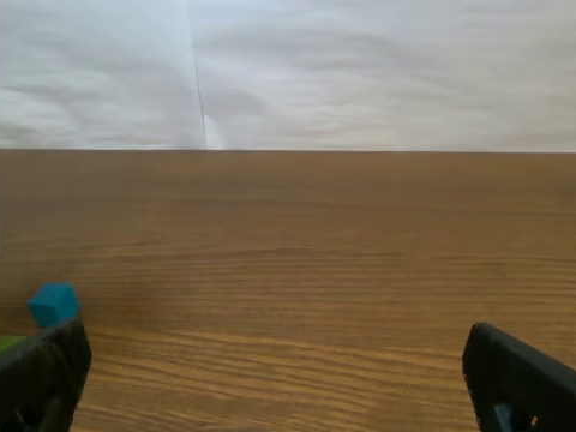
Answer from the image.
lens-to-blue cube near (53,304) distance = 0.322 meters.
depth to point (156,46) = 0.576 meters.
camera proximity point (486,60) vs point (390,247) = Point (390,247).
